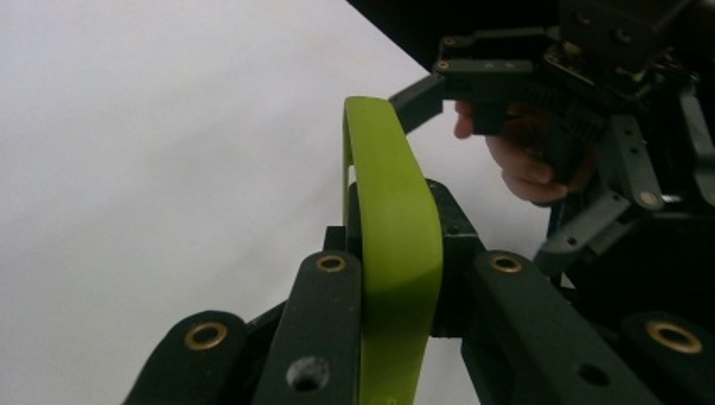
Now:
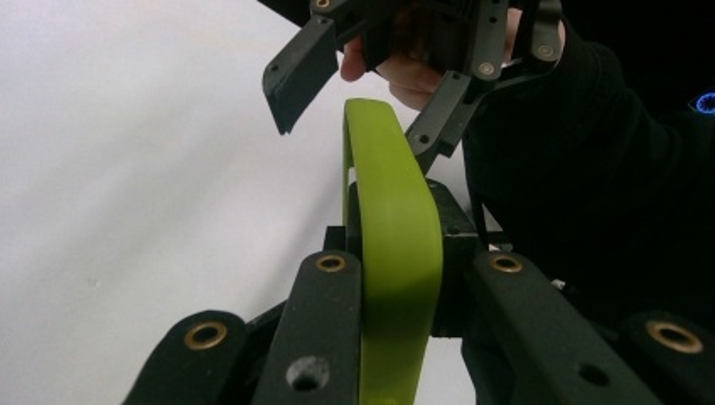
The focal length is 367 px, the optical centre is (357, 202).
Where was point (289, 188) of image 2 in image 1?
hidden
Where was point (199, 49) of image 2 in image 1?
[309, 54]
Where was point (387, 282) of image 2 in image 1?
moved
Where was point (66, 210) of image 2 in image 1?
[182, 176]
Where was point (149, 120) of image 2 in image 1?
[258, 111]
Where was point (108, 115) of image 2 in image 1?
[227, 100]
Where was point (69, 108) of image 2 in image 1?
[198, 89]
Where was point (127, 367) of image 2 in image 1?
hidden
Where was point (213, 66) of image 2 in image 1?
[318, 71]
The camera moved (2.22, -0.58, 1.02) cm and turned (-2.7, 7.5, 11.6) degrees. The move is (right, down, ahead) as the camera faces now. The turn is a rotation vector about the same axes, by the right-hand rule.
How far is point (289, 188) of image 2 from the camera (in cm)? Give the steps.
In image 1: hidden, so can't triangulate
Depth ≈ 29.6 cm
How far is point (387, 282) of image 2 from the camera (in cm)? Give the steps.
In image 1: it moved, so can't triangulate
Depth ≈ 7.3 cm
